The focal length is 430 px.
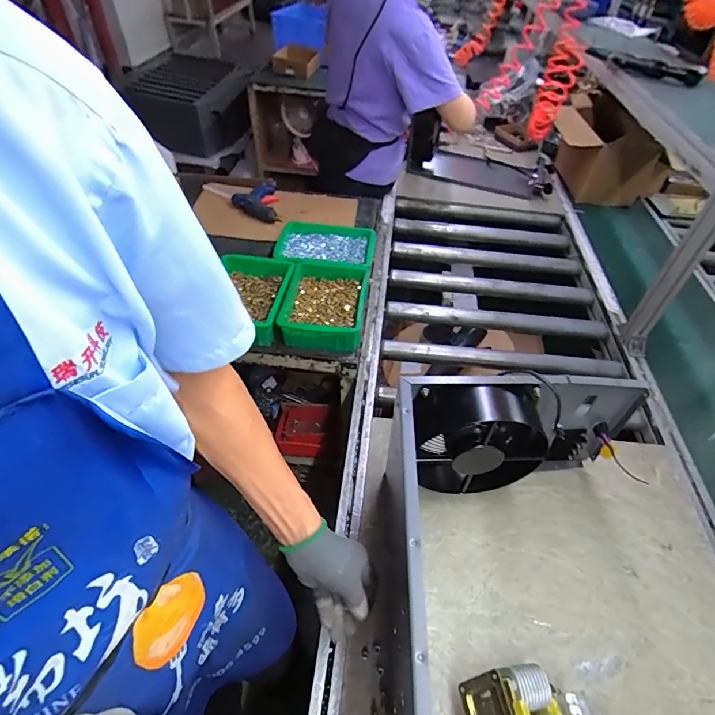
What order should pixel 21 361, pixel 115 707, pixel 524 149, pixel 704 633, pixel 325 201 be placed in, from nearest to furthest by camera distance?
1. pixel 21 361
2. pixel 115 707
3. pixel 704 633
4. pixel 325 201
5. pixel 524 149

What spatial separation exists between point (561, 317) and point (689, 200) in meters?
0.778

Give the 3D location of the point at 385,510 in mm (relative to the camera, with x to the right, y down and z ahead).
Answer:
(50, 265, 723)

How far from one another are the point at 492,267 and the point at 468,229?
164 millimetres

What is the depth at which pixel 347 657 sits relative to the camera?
1.866 ft

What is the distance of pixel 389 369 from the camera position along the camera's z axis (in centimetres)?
126.5

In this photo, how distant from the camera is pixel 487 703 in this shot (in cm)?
47.4

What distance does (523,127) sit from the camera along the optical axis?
1.742 m

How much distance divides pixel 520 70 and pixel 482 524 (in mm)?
1864

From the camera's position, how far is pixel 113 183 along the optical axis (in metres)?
0.237

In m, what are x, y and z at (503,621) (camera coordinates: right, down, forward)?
(0.216, 0.390, 0.593)

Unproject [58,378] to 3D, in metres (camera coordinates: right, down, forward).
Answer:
(-0.147, 0.012, 0.224)

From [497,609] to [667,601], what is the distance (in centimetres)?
26.5

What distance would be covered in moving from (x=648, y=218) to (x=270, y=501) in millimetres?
1533

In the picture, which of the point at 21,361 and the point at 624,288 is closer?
the point at 21,361

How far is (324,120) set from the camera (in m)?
1.475

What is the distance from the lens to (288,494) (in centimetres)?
49.1

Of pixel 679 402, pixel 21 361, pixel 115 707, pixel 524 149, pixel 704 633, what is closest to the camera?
pixel 21 361

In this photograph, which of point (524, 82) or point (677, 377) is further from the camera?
point (524, 82)

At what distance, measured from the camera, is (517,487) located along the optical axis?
73.4 centimetres

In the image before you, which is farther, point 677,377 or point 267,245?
point 267,245

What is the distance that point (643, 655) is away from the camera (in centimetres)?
55.7

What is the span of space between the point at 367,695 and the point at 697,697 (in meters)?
0.447
